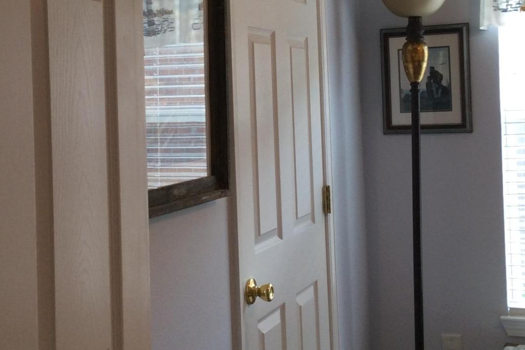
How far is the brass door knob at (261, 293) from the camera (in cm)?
233.3
